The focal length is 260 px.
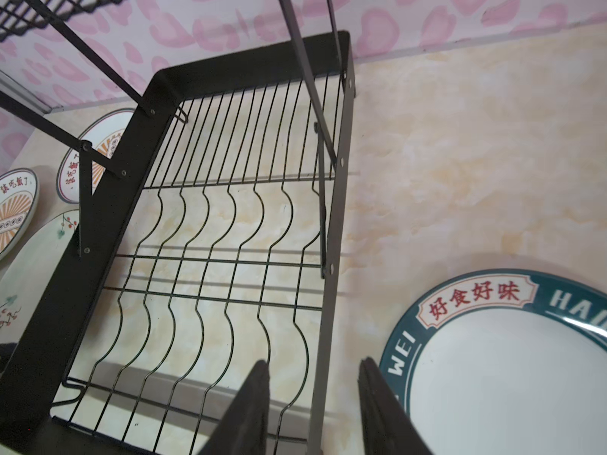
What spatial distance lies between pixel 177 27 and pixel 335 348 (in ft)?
1.585

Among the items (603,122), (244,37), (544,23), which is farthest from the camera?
(244,37)

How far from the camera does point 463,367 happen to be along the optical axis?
19.1 centimetres

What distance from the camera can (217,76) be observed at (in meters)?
0.355

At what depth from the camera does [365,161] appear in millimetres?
288

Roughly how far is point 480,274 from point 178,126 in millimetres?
448

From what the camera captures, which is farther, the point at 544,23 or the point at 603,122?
the point at 544,23

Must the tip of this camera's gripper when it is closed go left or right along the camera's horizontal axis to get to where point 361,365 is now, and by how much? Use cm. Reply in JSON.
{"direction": "right", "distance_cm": 1.8}

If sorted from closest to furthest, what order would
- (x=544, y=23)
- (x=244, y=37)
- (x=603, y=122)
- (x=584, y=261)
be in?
(x=584, y=261), (x=603, y=122), (x=544, y=23), (x=244, y=37)

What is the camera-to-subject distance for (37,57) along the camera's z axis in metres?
0.509

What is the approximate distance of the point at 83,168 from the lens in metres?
0.281

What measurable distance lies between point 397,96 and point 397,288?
0.729 ft

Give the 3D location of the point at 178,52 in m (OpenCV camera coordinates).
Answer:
(-0.212, -0.277, 0.438)

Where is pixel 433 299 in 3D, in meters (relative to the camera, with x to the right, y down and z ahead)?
(0.105, 0.055, 0.201)

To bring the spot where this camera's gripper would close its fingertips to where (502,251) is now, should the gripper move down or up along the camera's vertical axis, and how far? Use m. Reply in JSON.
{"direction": "up", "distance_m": 0.031}

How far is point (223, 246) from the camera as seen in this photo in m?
0.297

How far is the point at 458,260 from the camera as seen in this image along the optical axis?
0.222m

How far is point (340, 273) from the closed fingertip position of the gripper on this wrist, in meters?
0.156

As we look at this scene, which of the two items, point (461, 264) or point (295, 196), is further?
point (295, 196)

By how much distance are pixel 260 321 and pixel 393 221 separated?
0.161m

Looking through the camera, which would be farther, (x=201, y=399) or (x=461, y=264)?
(x=201, y=399)

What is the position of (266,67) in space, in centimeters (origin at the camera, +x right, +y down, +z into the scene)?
(-4.6, -19.1, 32.6)

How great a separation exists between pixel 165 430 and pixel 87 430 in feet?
0.262

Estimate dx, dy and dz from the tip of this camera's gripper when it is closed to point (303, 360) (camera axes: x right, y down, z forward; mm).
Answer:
(-1, 60, 132)

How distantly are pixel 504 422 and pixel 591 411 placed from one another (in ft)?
0.173

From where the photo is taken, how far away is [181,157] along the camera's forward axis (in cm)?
38.5

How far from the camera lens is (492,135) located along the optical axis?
258 millimetres
